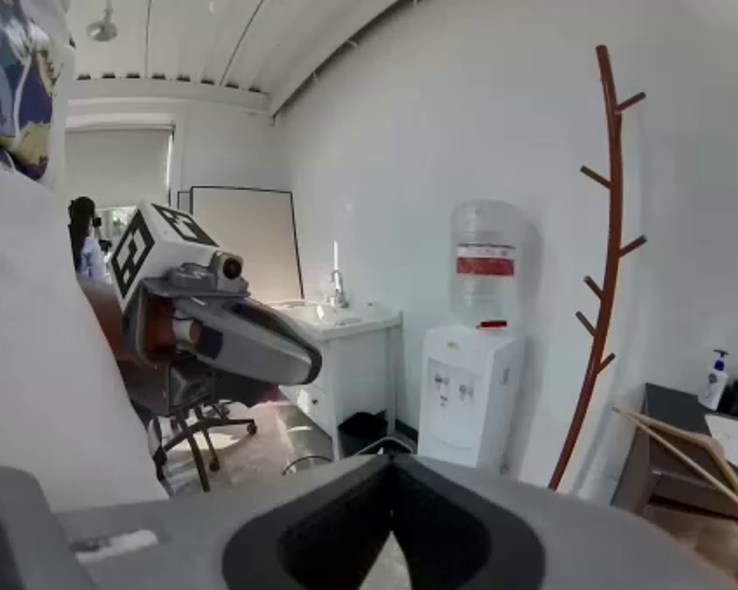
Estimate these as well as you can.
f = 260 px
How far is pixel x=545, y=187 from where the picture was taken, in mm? 813 millimetres.
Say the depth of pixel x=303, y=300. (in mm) 2247 millimetres.
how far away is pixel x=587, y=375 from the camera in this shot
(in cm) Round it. 55 centimetres.
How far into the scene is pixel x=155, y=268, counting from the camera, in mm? 156 millimetres.
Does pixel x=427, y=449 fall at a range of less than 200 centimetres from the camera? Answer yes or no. Yes.
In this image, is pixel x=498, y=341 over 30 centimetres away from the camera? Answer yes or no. Yes.
